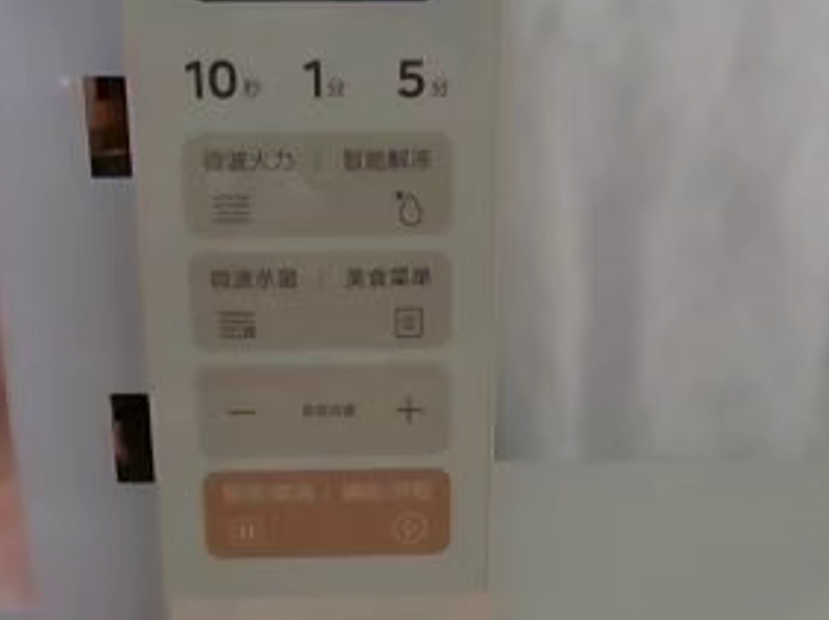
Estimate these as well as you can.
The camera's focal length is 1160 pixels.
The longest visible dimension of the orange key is 0.058 m.
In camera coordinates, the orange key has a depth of 0.278 m.
